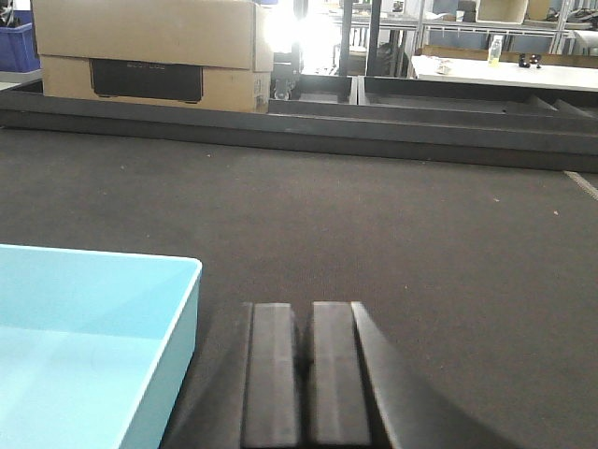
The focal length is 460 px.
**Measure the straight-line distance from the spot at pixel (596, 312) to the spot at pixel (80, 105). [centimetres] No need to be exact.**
roughly 99 cm

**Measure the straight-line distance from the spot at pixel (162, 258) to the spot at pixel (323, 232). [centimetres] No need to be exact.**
roughly 30 cm

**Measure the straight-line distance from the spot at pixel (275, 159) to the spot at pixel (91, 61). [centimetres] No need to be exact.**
roughly 43 cm

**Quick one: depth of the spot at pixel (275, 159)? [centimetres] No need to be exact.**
roughly 95 cm

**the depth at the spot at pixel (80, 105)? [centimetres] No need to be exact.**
roughly 100 cm

